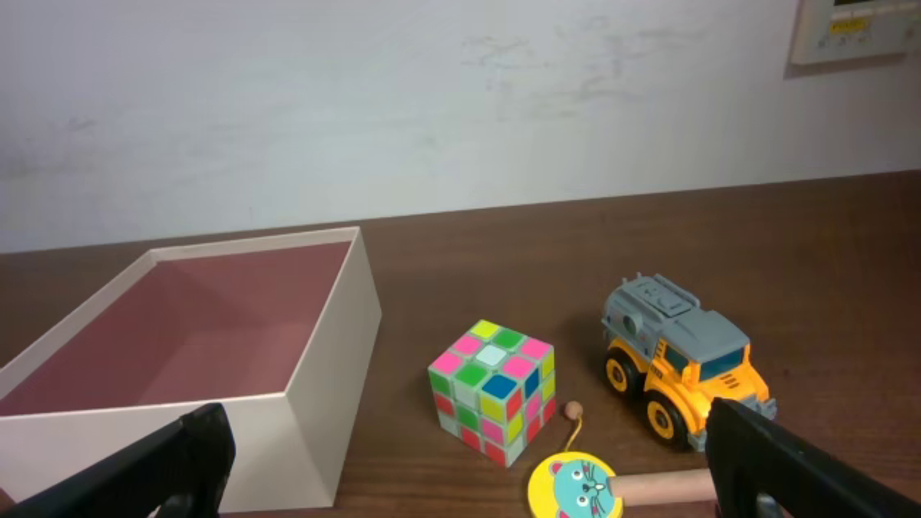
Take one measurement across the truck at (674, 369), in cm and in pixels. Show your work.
True size ~ 6.7 cm
Edges: (643, 398), (729, 321)
Apparent size = sqrt((729 - 643)**2 + (398 - 321)**2) = 115 px
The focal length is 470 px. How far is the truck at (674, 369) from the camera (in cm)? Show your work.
Depth = focal length * true size / apparent size = 470 * 6.7 / 115 = 27.4 cm
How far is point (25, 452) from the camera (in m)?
0.26
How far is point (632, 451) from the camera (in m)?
0.28
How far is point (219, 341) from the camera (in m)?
0.43
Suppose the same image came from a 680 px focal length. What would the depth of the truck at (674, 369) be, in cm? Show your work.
Depth = focal length * true size / apparent size = 680 * 6.7 / 115 = 39.6 cm
